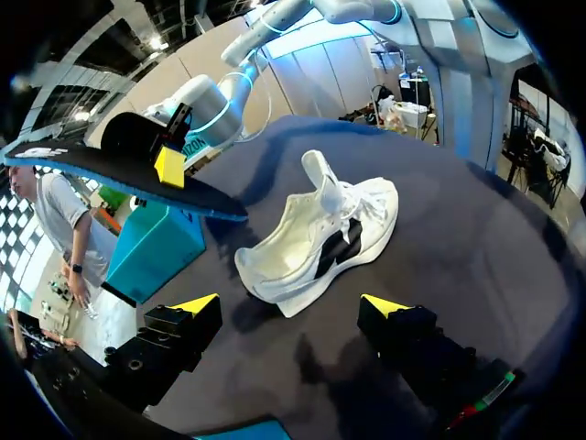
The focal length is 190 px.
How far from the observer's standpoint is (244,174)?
0.66 metres

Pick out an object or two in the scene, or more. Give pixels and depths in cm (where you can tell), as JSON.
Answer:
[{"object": "white shoe", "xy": [321, 234], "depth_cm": 22.5}, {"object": "black insole", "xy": [119, 169]}]

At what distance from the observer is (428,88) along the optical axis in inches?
60.92

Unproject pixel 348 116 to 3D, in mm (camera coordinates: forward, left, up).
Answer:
(2374, -816, 1537)

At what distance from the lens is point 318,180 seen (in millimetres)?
243

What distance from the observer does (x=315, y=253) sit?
228 mm

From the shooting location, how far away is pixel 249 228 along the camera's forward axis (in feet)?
1.47

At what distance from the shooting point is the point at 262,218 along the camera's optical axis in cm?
45.3

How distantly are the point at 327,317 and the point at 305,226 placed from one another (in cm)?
13.6

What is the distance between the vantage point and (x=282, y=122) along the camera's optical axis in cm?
92.6

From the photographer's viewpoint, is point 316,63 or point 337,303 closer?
point 337,303

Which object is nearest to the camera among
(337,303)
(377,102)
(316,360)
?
(316,360)

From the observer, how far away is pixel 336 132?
614mm

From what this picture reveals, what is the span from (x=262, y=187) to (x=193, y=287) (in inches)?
12.90

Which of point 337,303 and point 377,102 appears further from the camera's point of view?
point 377,102

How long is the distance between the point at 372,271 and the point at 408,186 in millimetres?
207

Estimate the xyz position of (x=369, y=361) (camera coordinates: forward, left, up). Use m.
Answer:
(0.186, -0.099, -0.174)

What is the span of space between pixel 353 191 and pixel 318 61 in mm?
2477
